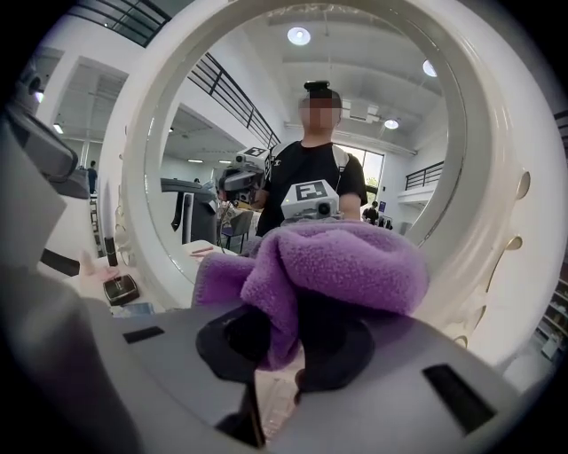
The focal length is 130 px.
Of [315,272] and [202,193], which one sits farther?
[202,193]

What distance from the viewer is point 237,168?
0.32 m

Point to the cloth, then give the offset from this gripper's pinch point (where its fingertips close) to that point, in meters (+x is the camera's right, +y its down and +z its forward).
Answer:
(334,267), offset (0.032, -0.031, -0.039)

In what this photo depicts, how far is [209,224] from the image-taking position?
0.91 metres

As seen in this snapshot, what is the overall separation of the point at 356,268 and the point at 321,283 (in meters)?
0.02

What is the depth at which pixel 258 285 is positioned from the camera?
7.8cm

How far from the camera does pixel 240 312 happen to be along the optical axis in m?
0.07

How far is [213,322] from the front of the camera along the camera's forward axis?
0.05 metres

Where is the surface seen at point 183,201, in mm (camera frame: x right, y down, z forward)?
(-595, -138, 660)

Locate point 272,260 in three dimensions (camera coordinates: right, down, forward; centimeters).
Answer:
(-0.9, 2.2, 8.5)

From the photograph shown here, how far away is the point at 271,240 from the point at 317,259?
0.03 meters

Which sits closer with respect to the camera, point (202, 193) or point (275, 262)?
point (275, 262)

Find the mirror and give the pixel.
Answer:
(213, 115)

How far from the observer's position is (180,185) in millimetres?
655

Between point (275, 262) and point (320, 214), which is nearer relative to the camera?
point (275, 262)

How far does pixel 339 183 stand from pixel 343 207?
9.4 cm

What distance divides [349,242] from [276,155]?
0.57 metres

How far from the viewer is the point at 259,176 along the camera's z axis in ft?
1.16

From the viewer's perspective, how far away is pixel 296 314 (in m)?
0.09
